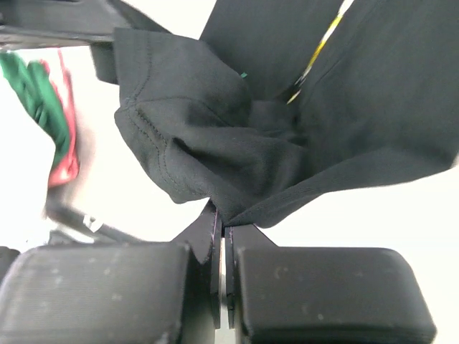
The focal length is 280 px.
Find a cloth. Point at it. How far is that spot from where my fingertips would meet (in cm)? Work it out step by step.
Where the fingertips would meet: at (225, 205), depth: about 14.9 cm
Cloth: at (29, 80), depth: about 43.7 cm
Ahead = object depth - fingertip depth = 43.7 - 14.9 = 28.8 cm
Right of the fingertips: about -31.4 cm
Down from the fingertips: about -16.1 cm
Total distance = sqrt(ahead^2 + right^2 + down^2) = sqrt(28.8^2 + (-31.4)^2 + (-16.1)^2) = 45.5 cm
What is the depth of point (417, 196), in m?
0.206
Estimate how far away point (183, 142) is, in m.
0.161
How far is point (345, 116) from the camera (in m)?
0.215
